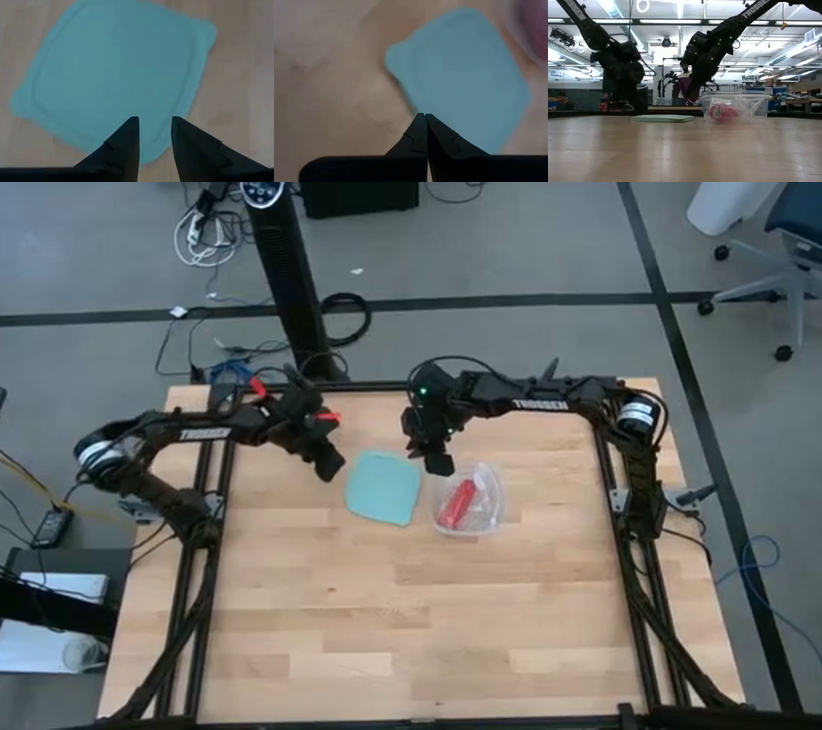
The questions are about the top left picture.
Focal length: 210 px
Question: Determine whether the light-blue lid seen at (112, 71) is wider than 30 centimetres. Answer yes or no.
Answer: no

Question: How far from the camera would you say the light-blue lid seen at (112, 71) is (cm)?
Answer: 20.7 centimetres

